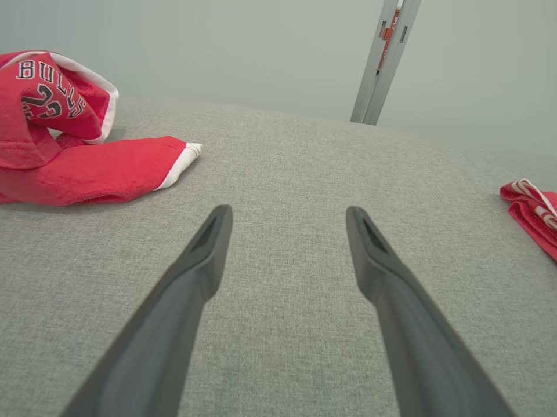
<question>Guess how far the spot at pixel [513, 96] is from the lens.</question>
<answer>704 millimetres</answer>
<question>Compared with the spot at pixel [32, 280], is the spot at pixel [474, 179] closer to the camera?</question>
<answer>No</answer>
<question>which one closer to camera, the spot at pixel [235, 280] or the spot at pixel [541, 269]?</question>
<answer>The spot at pixel [235, 280]</answer>
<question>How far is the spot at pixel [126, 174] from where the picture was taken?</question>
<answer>233 millimetres</answer>
